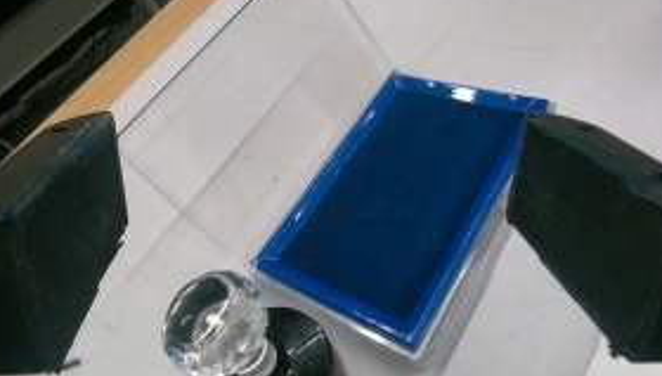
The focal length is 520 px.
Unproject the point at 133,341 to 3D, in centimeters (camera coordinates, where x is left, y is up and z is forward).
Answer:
(9.7, -7.5, 24.6)

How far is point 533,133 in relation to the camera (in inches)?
3.84

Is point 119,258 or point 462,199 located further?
point 119,258

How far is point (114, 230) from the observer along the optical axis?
0.312 feet

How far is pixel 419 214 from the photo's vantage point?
0.745 feet

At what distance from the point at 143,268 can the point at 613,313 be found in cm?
24.2

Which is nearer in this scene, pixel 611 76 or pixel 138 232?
pixel 611 76

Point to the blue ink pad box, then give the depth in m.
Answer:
[405, 211], 0.230 m

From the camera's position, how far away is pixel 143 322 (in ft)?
0.825

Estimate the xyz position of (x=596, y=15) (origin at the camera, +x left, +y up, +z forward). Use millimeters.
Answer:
(-147, 96, 292)

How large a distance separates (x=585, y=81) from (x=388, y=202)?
4.77 inches

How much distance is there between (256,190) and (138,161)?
0.209ft

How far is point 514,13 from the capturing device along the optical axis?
12.40 inches

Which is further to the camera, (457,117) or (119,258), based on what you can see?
(119,258)

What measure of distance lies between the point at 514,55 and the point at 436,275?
0.494 feet

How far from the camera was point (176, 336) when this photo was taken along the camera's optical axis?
15.5 cm

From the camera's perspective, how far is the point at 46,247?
0.230 feet

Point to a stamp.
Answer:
(256, 362)

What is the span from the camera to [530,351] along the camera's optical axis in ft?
0.639
